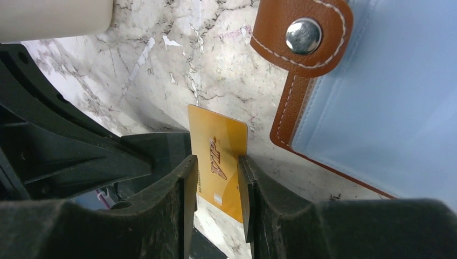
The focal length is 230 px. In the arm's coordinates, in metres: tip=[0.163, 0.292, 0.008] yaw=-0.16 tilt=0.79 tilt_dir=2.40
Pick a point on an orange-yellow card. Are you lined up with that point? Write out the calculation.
Orange-yellow card: at (217, 132)
Spot straight below the gripper: (232, 151)
Error right in the picture ≈ -0.012 m
Error up in the picture ≈ 0.010 m
Picture right, in the arm's axes = (cos(yaw), sin(yaw)) = (cos(-0.16), sin(-0.16)) = (0.987, -0.159)
Picture up, in the arm's axes = (-sin(yaw), cos(yaw)) = (0.159, 0.987)
Move = error right · picture right + error up · picture up = -0.012 · (0.987, -0.159) + 0.010 · (0.159, 0.987) = (-0.010, 0.012) m
New position = tip + move = (0.163, 0.292) + (-0.010, 0.012) = (0.153, 0.304) m
Distance to move = √((-0.010)² + 0.012²) = 0.016 m
Lined up (within 0.02 m)? 0.016 < 0.02, so yes
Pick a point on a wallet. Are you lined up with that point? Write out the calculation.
Wallet: at (365, 118)
Spot straight below the gripper: (232, 151)
Error right in the picture ≈ 0.075 m
Error up in the picture ≈ 0.053 m
Picture right, in the arm's axes = (cos(yaw), sin(yaw)) = (cos(-0.16), sin(-0.16)) = (0.987, -0.159)
Picture up, in the arm's axes = (-sin(yaw), cos(yaw)) = (0.159, 0.987)
Move = error right · picture right + error up · picture up = 0.075 · (0.987, -0.159) + 0.053 · (0.159, 0.987) = (0.082, 0.040) m
New position = tip + move = (0.163, 0.292) + (0.082, 0.040) = (0.245, 0.332) m
Distance to move = √(0.082² + 0.040²) = 0.091 m
Lined up (within 0.02 m)? 0.091 ≥ 0.02, so no
